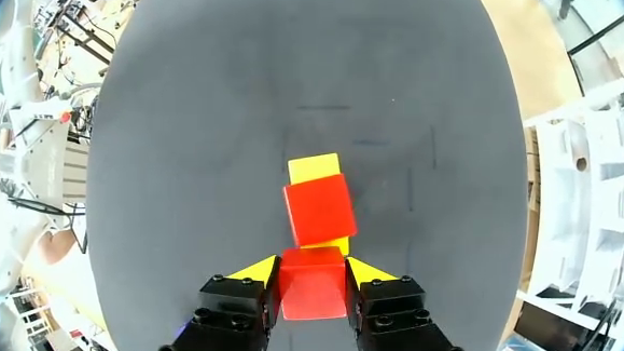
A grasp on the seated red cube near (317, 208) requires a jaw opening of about 0.030 m.
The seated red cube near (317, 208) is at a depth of 0.106 m.
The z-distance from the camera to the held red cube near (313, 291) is 0.094 m.
